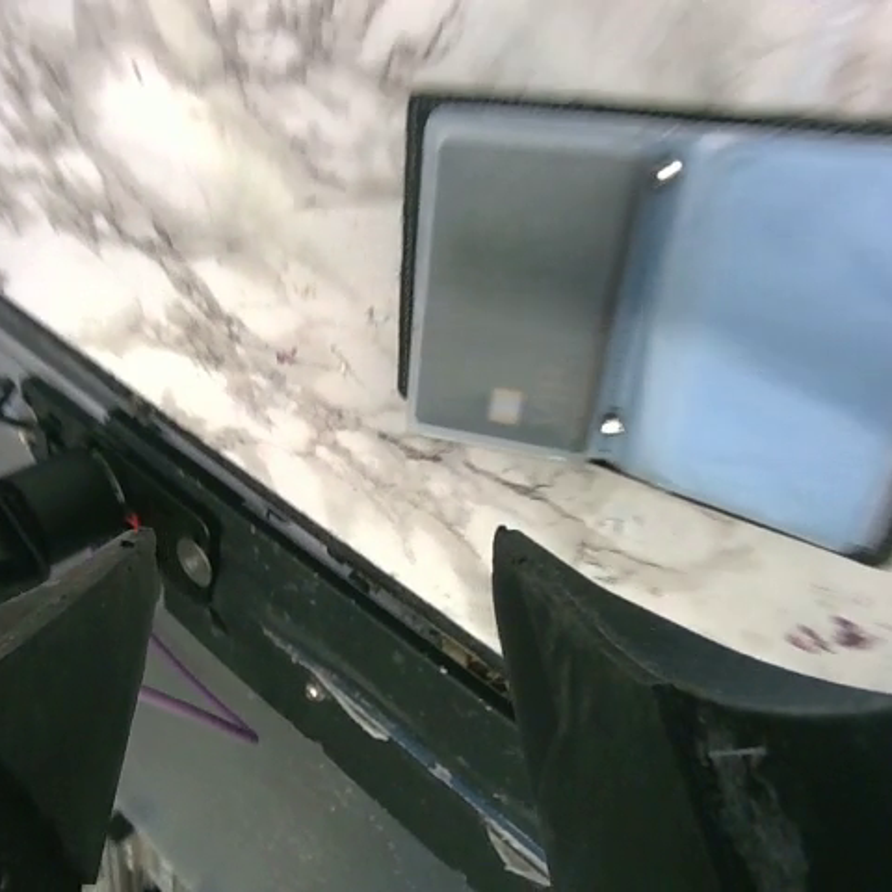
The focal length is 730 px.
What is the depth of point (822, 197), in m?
0.167
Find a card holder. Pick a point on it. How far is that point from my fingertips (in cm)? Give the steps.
Where the fingertips would meet: at (322, 546), depth ≈ 14.9 cm
Card holder: at (690, 305), depth ≈ 19.6 cm
Forward = object depth − fingertip depth = 19.6 − 14.9 = 4.7 cm
Right of the fingertips ≈ 9.8 cm
Down from the fingertips ≈ -5.9 cm
Total distance = √(forward² + right² + down²) = √(4.7² + 9.8² + (-5.9)²) = 12.4 cm
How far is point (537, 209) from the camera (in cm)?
19.6
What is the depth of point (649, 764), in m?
0.070
